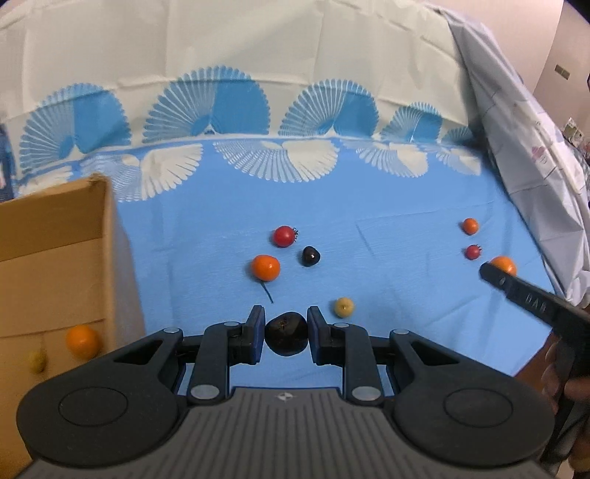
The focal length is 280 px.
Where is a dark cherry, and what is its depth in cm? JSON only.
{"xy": [286, 338], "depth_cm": 13.7}
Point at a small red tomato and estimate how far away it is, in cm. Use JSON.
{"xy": [473, 251], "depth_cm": 46.5}
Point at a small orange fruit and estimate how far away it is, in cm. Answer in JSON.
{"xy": [470, 226], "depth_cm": 51.1}
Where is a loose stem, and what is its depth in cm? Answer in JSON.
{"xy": [267, 292], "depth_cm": 36.0}
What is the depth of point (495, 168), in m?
0.75
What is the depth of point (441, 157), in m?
0.72
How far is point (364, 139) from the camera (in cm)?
66.8
